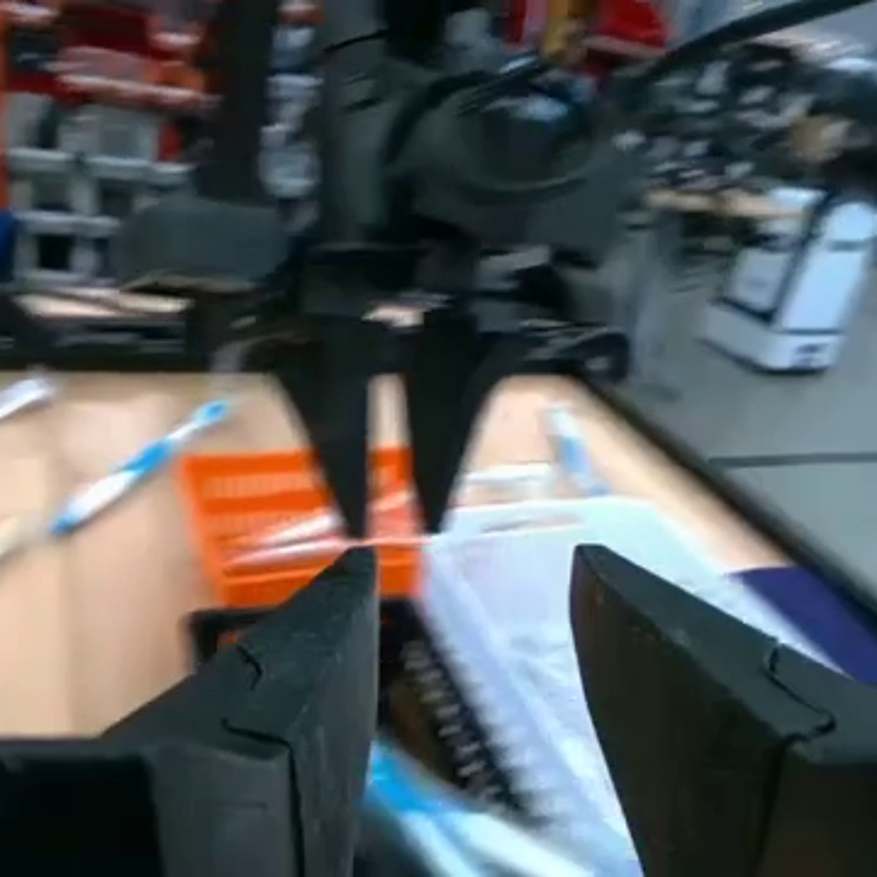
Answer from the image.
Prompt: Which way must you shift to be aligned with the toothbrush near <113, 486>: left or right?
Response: Left for the toothbrush near <113, 486>.

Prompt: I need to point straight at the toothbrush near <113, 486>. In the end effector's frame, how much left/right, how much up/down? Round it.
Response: It's 0.19 m to the left and 0.14 m down in the gripper's frame.

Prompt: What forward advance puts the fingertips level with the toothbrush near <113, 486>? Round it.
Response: Still 0.35 m.

